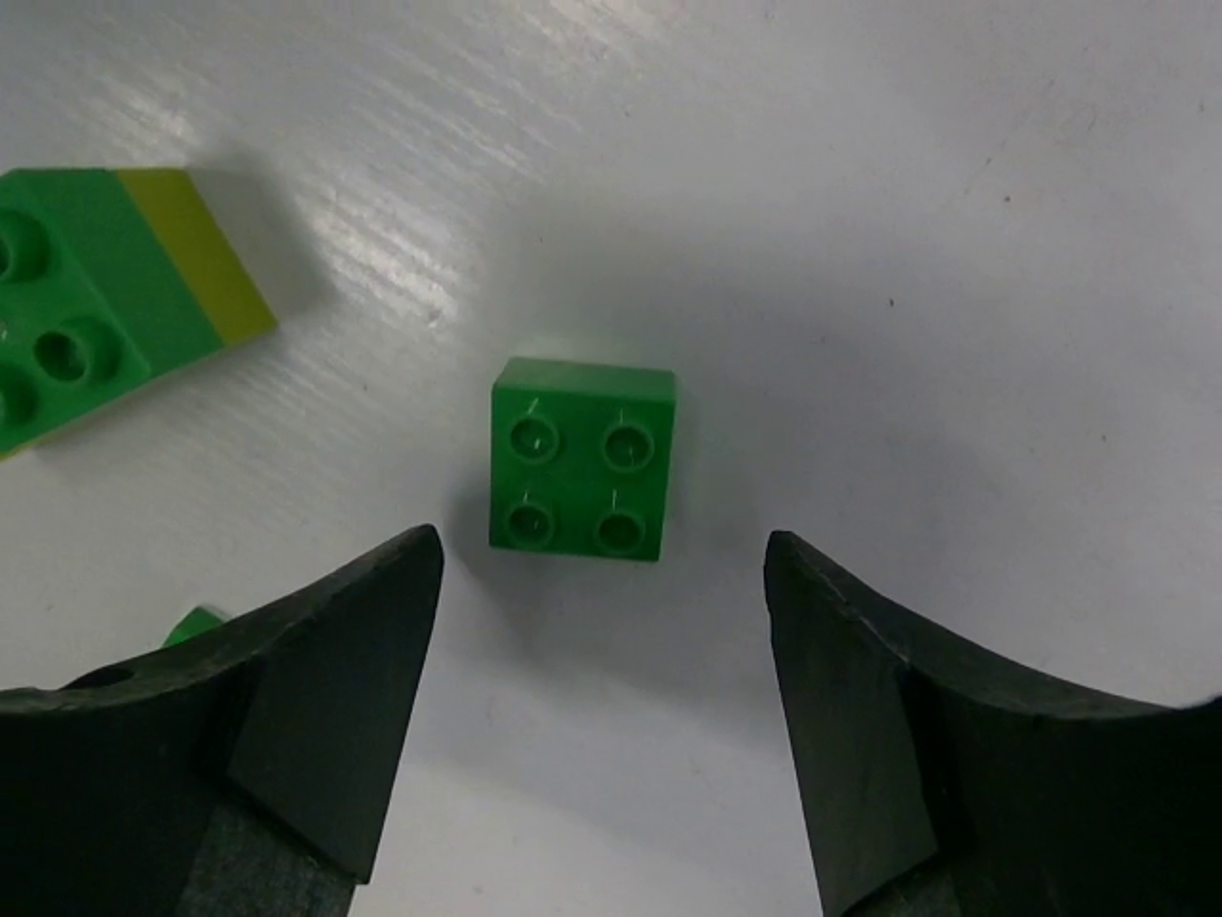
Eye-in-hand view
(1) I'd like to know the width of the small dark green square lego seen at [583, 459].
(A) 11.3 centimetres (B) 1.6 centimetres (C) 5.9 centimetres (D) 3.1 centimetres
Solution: (D)
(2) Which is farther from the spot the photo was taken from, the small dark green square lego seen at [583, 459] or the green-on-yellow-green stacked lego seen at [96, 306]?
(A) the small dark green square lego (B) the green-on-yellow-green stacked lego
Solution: (A)
